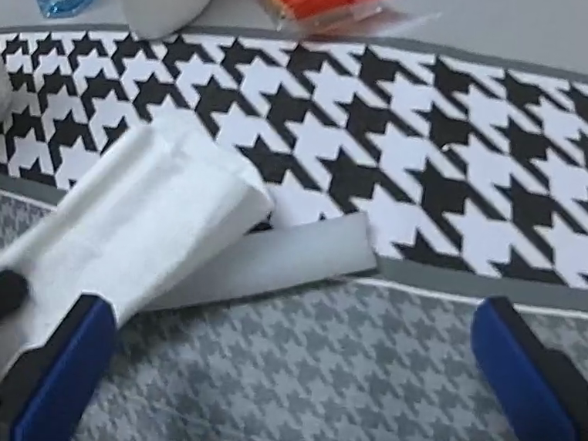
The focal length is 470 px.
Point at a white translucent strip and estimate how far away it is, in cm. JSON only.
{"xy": [315, 251], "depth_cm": 15.5}
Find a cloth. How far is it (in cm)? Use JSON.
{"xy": [165, 199], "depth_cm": 15.8}
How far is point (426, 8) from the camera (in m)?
0.252
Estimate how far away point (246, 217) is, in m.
0.155
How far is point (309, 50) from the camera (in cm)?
23.6
